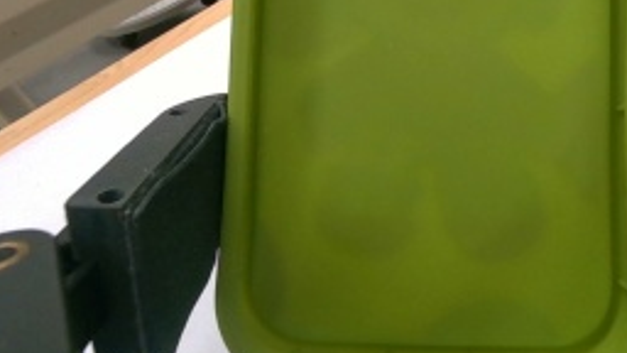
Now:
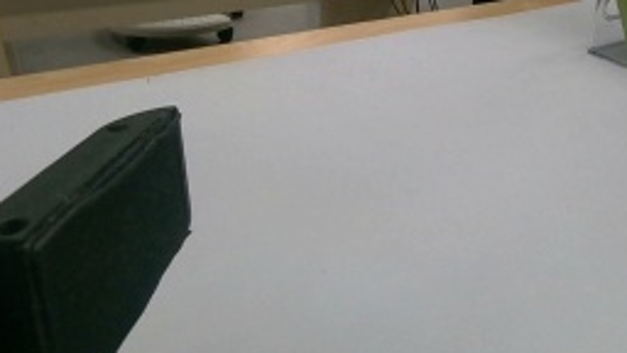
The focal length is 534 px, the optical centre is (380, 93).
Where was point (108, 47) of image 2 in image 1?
[107, 53]
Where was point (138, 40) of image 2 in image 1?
[129, 37]
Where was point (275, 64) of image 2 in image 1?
[117, 99]
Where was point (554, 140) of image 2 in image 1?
hidden
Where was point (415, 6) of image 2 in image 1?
out of view
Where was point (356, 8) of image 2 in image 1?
out of view
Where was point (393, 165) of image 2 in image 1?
hidden
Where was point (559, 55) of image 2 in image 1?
out of view
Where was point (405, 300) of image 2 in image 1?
out of view
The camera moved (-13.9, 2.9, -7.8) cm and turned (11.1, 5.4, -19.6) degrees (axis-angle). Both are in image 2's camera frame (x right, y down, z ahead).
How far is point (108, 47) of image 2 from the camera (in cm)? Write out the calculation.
Match in image 1: (107, 53)
Lens distortion: small
With the camera's turn undone = (107, 53) rotated by (-11.1, -5.4, 19.6) degrees = (58, 53)
Parallax in x = 58 − 108 = -50 px
Pixels from centre = 58 − 380 = -322 px
Depth = (focal length × move right − pixels from centre × move ahead) / parallax = (534 × (-13.9) − (-322) × (-7.8)) / (-50) = (-7422.6 − 2511.6) / (-50) = -9934.2 / (-50) = 198.7 cm
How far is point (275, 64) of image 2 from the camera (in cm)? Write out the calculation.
Match in image 1: (117, 99)
Lens distortion: small
With the camera's turn undone = (117, 99) rotated by (-11.1, -5.4, 19.6) degrees = (47, 101)
Parallax in x = 47 − 275 = -228 px
Pixels from centre = 47 − 380 = -333 px
Depth = (focal length × move right − pixels from centre × move ahead) / parallax = (534 × (-13.9) − (-333) × (-7.8)) / (-228) = (-7422.6 − 2597.4) / (-228) = -10020 / (-228) = 43.9 cm
